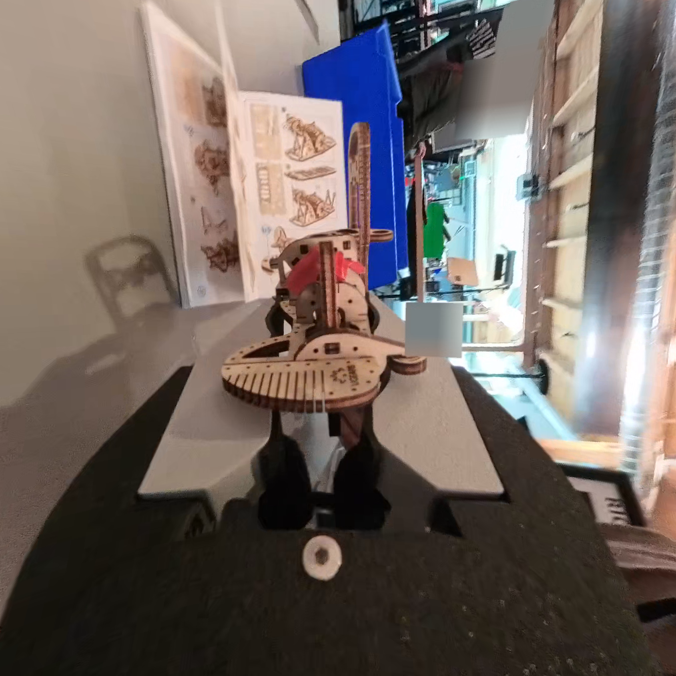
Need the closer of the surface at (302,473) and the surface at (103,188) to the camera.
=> the surface at (103,188)
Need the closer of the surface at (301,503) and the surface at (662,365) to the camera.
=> the surface at (301,503)
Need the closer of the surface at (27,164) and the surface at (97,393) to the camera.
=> the surface at (27,164)
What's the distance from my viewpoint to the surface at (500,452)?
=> 0.072m
